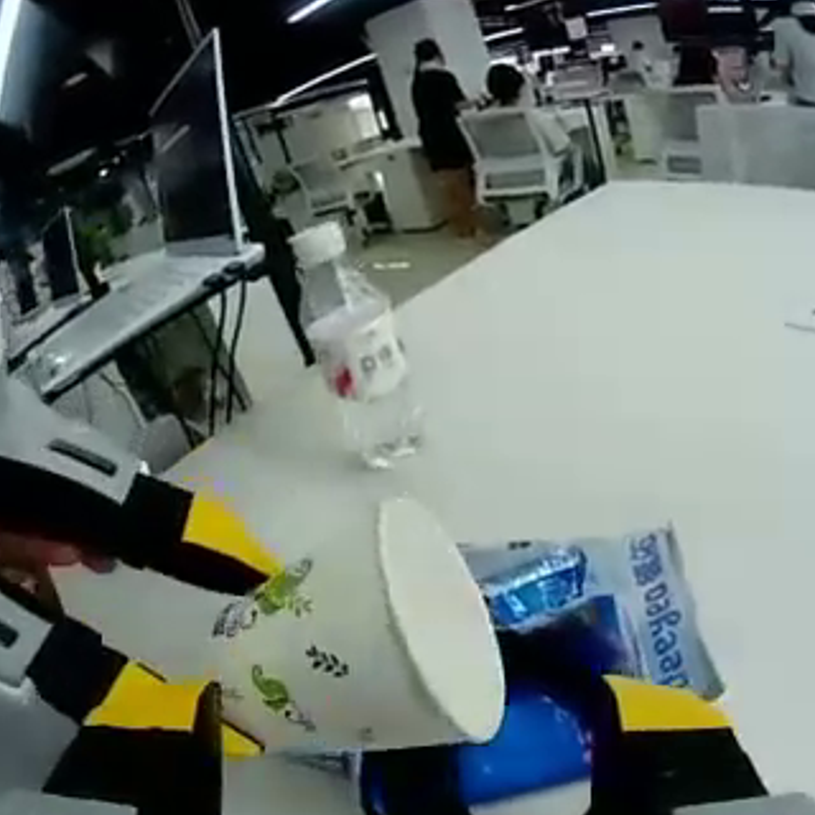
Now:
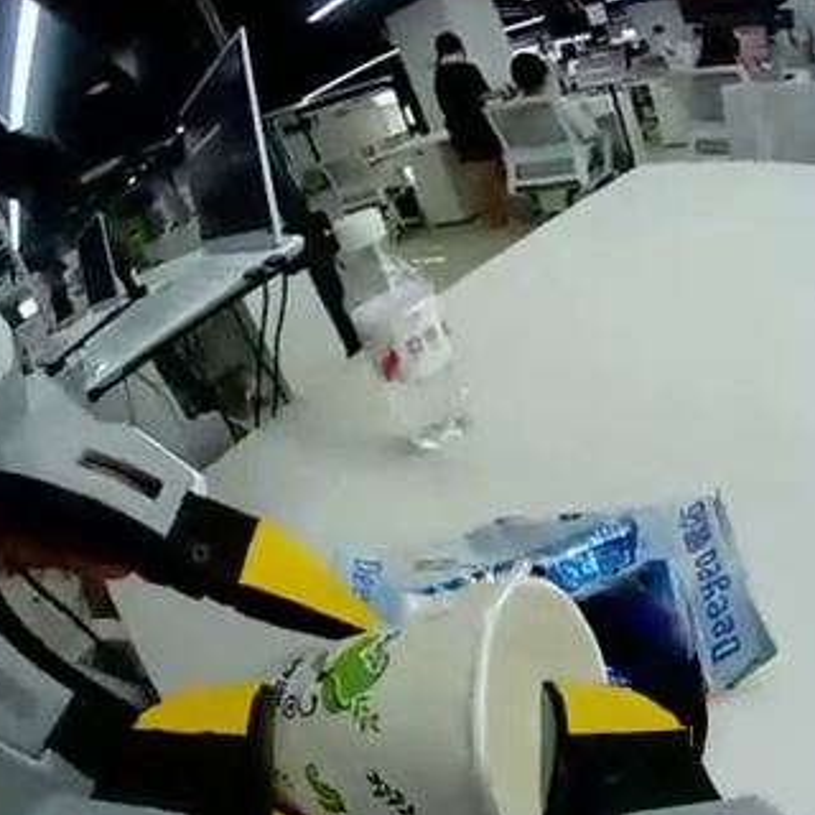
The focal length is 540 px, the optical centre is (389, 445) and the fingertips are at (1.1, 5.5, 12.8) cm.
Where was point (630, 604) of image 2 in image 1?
[575, 638]
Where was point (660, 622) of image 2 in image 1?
[606, 656]
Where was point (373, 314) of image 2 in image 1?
[327, 330]
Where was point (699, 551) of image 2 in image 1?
[648, 584]
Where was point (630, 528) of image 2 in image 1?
[579, 559]
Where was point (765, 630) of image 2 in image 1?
[712, 667]
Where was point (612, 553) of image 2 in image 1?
[560, 585]
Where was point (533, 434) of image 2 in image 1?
[486, 455]
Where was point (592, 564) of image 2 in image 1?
[539, 595]
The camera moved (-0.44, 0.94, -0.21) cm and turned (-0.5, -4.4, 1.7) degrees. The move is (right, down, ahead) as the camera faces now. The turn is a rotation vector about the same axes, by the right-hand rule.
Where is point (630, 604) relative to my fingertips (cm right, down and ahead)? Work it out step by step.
Match in image 1: (575, 638)
Lens distortion: large, but it mostly cancels out here
Corrected for the turn = (575, 638) rotated by (0.5, 4.4, -1.7) degrees = (628, 632)
Disparity in y = 632 − 604 = 28 px
Pixels from centre = 632 − 445 = 187 px
Depth = (focal length × move down − pixels from centre × move ahead) ÷ disparity = (540 × 0.94 − 187 × (-0.21)) ÷ 28 = (507.6 − (-39.27)) ÷ 28 = 546.87 ÷ 28 = 19.5 cm
Right of the camera ≈ 9.7 cm
Down from the camera ≈ 6.4 cm
From the fingertips = (right, down, depth) − fingertips = (9.7, 6.4, 19.5) − (1.1, 5.5, 12.8) = (8.6, 0.9, 6.7) cm
Between the fingers? no
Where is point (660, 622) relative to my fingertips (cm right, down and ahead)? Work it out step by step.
Match in image 1: (606, 656)
Lens distortion: large, but it mostly cancels out here
Corrected for the turn = (606, 656) rotated by (0.5, 4.4, -1.7) degrees = (661, 651)
Disparity in y = 651 − 622 = 29 px
Pixels from centre = 651 − 445 = 206 px
Depth = (focal length × move down − pixels from centre × move ahead) ÷ disparity = (540 × 0.94 − 206 × (-0.21)) ÷ 29 = (507.6 − (-43.26)) ÷ 29 = 550.86 ÷ 29 = 19.0 cm
Right of the camera ≈ 11.0 cm
Down from the camera ≈ 7.2 cm
From the fingertips = (right, down, depth) − fingertips = (11.0, 7.2, 19.0) − (1.1, 5.5, 12.8) = (9.9, 1.7, 6.2) cm
Between the fingers? no
